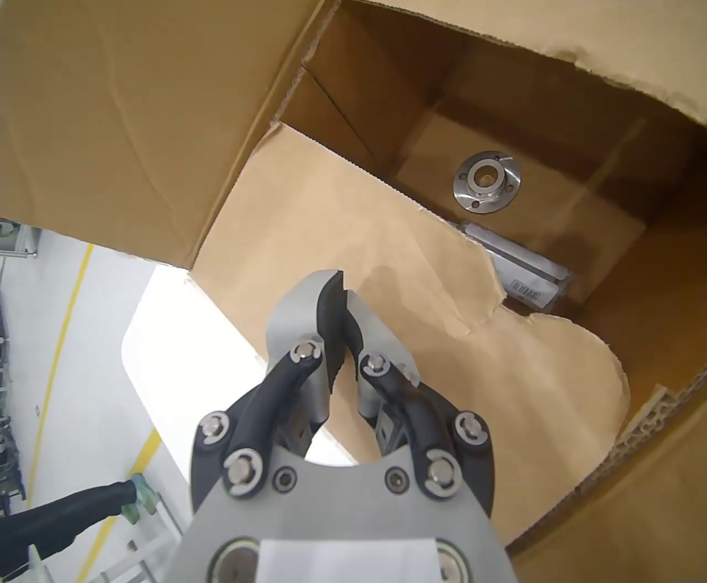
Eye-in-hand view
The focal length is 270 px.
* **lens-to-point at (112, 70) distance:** 113 mm.
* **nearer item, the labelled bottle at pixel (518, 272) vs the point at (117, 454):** The labelled bottle at pixel (518, 272).
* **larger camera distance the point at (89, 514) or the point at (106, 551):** The point at (106, 551).
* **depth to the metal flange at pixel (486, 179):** 240 mm.
